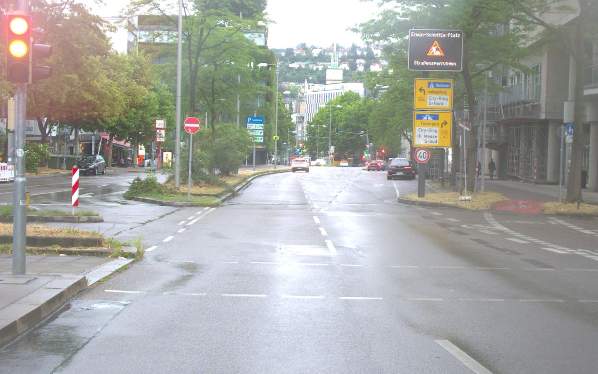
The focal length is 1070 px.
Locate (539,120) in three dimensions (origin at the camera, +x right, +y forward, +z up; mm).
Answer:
(16688, 73338, 4268)

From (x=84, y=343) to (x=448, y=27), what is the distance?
35.9m

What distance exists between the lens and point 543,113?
69.9 metres

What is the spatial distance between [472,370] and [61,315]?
4.56 meters

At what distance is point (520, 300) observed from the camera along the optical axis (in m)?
12.8

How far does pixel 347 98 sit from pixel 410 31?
292 inches

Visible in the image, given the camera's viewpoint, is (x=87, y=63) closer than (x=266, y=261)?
No

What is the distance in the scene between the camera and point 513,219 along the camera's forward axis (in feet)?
103

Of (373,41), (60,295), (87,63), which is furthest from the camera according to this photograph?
(87,63)

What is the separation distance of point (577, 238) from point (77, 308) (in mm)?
16313

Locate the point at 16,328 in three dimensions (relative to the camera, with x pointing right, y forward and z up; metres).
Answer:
(-2.41, 9.15, -1.23)

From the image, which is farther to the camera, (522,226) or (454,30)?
(454,30)

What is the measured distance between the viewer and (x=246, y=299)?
12.4 metres

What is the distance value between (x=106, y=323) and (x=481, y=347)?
3.69 metres

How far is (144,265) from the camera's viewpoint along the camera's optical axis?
635 inches

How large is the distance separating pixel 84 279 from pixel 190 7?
3307 cm

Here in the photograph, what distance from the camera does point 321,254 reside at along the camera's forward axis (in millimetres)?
18777

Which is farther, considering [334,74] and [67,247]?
[334,74]

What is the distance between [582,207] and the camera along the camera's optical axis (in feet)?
113

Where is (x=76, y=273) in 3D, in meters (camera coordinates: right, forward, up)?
(-2.93, 14.15, -1.18)

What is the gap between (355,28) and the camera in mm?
47066

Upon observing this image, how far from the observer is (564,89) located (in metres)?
65.8

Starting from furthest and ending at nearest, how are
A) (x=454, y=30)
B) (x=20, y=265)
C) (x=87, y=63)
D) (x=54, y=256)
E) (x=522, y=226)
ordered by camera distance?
1. (x=87, y=63)
2. (x=454, y=30)
3. (x=522, y=226)
4. (x=54, y=256)
5. (x=20, y=265)
